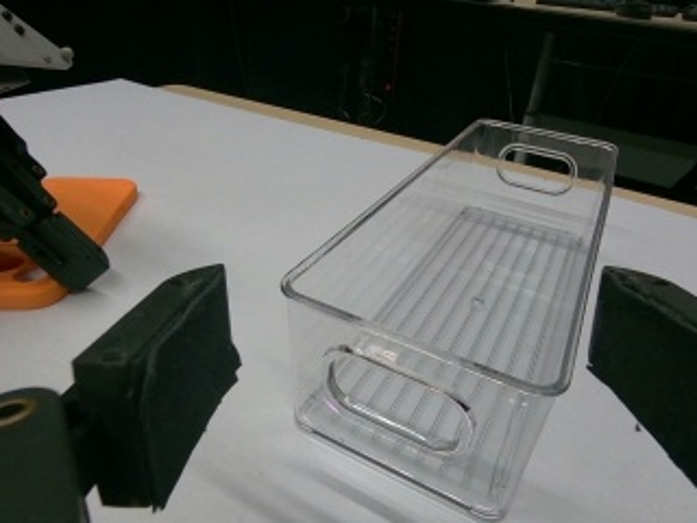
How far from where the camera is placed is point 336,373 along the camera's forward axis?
182mm

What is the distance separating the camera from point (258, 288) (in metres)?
0.289

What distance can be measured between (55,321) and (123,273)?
1.92 inches

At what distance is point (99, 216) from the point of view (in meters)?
0.329

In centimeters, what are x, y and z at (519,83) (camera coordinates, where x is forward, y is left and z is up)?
(170.3, -62.9, 65.2)

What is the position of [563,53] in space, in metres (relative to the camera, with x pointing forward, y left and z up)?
(1.625, -0.758, 0.735)

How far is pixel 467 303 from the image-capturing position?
280 mm

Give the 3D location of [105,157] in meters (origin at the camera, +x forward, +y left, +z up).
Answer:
(0.447, 0.224, 0.096)

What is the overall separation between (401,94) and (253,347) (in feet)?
6.570

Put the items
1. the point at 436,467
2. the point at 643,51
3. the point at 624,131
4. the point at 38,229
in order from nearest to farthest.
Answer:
1. the point at 436,467
2. the point at 38,229
3. the point at 643,51
4. the point at 624,131

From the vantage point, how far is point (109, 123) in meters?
0.526

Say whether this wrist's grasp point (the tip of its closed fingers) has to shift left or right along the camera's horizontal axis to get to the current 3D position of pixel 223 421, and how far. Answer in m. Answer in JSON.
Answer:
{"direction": "left", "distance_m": 0.068}

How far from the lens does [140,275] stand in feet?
0.964

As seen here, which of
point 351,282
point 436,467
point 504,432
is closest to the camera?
point 504,432

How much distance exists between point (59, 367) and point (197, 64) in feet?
4.932

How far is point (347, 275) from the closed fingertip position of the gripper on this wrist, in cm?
10.0

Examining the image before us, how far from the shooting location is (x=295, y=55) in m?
1.641

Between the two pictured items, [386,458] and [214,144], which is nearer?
[386,458]

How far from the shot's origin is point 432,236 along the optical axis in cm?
32.4

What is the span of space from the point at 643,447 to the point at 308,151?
38.3 cm

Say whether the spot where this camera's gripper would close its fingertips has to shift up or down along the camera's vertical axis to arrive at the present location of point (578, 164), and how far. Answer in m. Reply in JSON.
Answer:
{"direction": "up", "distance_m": 0.076}

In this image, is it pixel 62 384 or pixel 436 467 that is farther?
pixel 62 384

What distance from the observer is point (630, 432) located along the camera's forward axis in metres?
0.207

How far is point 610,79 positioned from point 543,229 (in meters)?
1.585

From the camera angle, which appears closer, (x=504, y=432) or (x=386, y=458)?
(x=504, y=432)

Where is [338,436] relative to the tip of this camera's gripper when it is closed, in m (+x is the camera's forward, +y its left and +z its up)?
(0.084, 0.018, -0.066)

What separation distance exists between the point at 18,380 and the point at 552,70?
1.800 m
